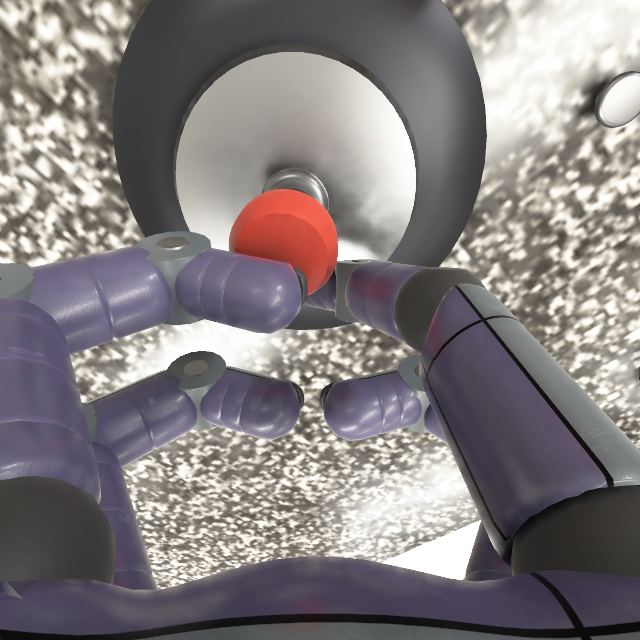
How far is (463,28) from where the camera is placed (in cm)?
17.8

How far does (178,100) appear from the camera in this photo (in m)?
0.171

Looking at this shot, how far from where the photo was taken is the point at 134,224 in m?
0.228

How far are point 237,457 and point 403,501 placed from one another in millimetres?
169

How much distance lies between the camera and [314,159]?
0.158m

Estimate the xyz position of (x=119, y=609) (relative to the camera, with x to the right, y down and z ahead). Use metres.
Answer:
(-0.017, 0.025, 0.033)

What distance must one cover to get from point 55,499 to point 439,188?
194mm

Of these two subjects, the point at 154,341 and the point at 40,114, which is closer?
the point at 40,114

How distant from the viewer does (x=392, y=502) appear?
0.374m

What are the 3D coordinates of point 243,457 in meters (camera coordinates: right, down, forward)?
(-0.069, 0.123, 0.340)

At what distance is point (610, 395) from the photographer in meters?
0.299

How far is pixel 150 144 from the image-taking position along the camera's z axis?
0.182m

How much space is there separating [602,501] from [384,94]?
0.149 m

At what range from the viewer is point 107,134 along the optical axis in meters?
0.202

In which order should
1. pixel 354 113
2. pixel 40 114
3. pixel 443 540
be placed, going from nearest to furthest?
pixel 354 113
pixel 40 114
pixel 443 540

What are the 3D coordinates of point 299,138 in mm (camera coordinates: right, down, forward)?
(-8, -74, 154)

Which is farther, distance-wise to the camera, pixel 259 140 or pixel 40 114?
pixel 40 114

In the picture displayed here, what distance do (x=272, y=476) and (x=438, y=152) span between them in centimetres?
30.2

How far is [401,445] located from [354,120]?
0.267m

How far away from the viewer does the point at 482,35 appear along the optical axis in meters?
0.179

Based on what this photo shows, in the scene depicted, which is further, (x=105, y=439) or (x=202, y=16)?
(x=202, y=16)

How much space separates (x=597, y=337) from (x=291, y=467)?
0.267m

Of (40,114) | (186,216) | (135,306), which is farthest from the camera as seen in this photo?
(40,114)
